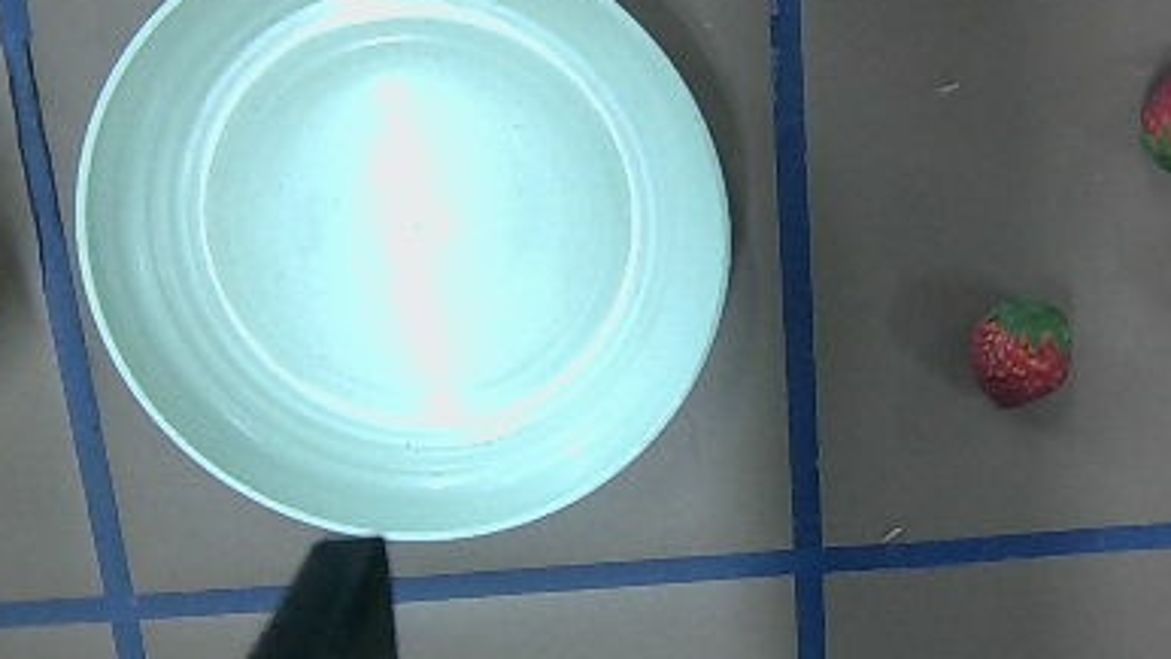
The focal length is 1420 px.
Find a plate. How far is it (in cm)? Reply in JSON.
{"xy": [404, 229], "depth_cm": 45.0}
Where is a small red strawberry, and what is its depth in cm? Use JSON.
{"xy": [1017, 341], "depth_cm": 44.8}
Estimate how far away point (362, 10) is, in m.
0.428
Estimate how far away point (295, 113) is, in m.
0.438
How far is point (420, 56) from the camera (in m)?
0.434
